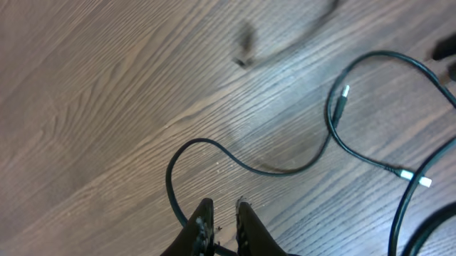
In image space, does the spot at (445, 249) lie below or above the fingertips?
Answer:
Below.
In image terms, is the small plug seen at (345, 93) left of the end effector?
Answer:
No.
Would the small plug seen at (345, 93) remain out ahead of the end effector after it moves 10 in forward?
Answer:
No.
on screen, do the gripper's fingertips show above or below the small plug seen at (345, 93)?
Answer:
Below.
